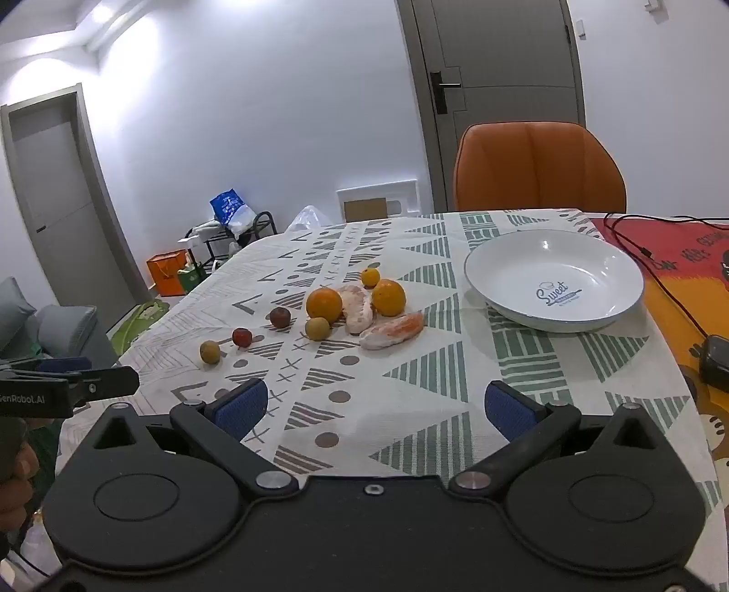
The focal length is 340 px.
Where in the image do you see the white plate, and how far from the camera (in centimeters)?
(554, 285), 36.0 centimeters

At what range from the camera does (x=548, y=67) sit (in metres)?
1.260

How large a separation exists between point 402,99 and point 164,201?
6.098 ft

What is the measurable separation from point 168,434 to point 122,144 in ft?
9.770

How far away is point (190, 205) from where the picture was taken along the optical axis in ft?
6.987

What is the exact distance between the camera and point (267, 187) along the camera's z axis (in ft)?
6.444

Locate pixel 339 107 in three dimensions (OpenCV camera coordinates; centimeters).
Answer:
(-19.1, -105.1, 162.8)

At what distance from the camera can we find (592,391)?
0.752 feet

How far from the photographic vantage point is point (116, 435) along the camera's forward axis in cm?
6.7

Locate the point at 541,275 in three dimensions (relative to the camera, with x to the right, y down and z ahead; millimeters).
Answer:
(204, -32, 381)

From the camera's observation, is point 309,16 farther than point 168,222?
No

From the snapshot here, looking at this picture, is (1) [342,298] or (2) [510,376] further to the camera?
(1) [342,298]

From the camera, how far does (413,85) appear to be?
1.491 metres

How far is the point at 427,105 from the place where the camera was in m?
1.535

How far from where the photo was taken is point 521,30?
118.8cm

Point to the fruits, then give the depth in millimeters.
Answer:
(356, 303), 388 millimeters

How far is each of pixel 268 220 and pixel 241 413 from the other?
2073mm

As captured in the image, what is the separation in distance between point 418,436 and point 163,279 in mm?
2744

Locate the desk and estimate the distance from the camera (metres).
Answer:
(410, 378), 0.290 metres

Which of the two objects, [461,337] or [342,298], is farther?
[342,298]
